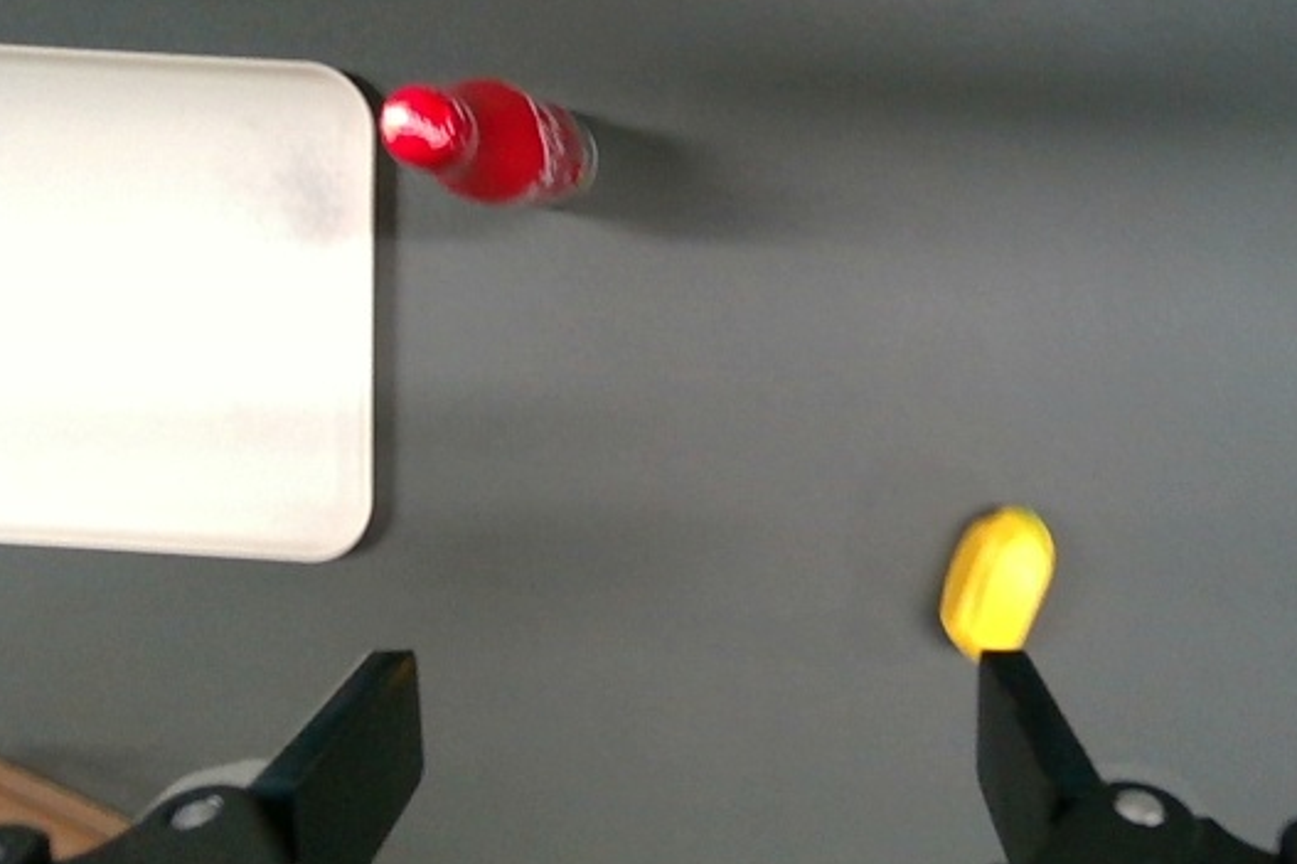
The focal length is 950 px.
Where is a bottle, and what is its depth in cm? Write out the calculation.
Pixel: (493, 144)
Edge pixels: (487, 80), (487, 203)
Apparent size = 203 - 80 = 123 px
Actual size ≈ 4.8 cm
Depth = focal length * actual size / apparent size = 950 * 4.8 / 123 = 37.1 cm
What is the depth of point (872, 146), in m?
0.500
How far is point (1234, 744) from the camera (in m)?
0.542
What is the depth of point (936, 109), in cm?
49.8
